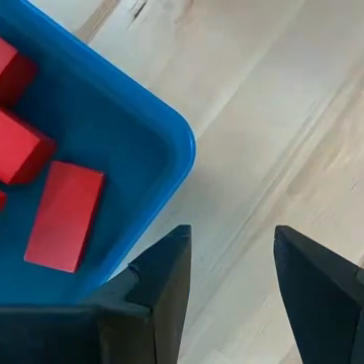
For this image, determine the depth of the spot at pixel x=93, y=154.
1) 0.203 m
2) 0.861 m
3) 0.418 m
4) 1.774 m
1

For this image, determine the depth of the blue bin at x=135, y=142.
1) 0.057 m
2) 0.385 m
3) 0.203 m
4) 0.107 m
3

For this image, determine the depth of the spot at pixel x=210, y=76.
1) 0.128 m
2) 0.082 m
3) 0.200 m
3

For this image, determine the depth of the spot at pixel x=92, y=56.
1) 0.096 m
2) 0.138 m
2

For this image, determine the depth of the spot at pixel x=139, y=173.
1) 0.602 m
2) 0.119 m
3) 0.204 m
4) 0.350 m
3

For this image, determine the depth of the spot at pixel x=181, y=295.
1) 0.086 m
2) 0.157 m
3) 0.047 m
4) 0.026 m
1

